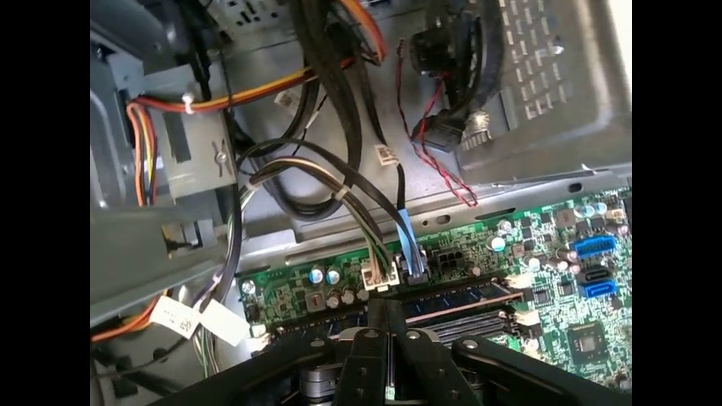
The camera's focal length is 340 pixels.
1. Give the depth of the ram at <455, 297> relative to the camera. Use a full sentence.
The camera depth at the ram at <455, 297> is 18.2 cm.
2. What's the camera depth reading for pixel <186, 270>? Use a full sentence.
Pixel <186, 270> appears at a camera distance of 14.7 cm.
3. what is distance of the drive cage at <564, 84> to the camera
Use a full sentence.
The distance from the camera to the drive cage at <564, 84> is 9.0 cm.
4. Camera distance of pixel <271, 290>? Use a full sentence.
The depth of pixel <271, 290> is 20.1 cm.
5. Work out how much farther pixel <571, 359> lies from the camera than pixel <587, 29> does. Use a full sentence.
The range offset of pixel <571, 359> beyond pixel <587, 29> is 12.3 cm.
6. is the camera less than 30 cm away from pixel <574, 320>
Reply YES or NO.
YES
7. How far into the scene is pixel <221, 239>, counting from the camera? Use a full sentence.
From where the picture was taken, pixel <221, 239> is about 18.9 cm away.
